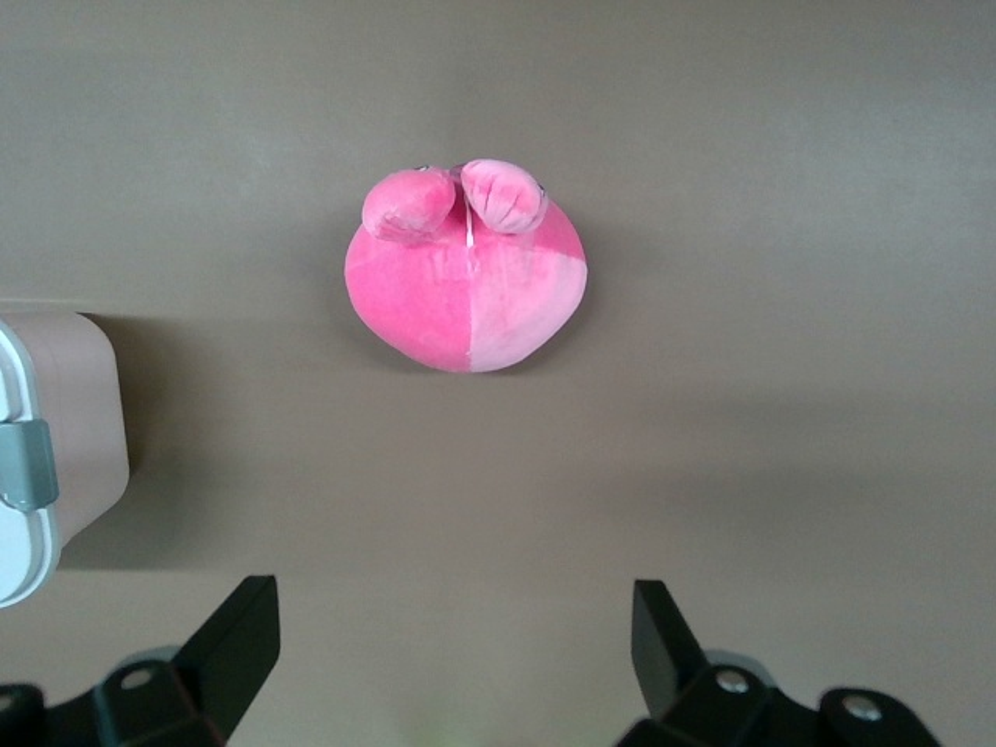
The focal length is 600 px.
Measured at the fingertips, my distance to the lid at [28, 489] is four hundred eighteen millimetres.
From the viewpoint of this photo, the toy at [469, 271] is four hundred one millimetres away.
In the end effector frame, the vertical misalignment between the approach axis and the toy at [469, 271] is one hundred one millimetres up.
